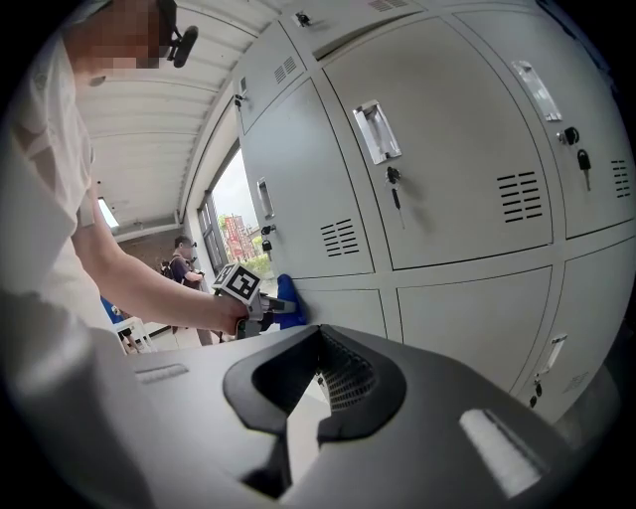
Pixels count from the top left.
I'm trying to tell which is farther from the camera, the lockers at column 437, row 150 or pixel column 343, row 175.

pixel column 343, row 175

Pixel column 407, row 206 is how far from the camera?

approximately 7.5 inches

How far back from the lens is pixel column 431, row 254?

approximately 7.3 inches

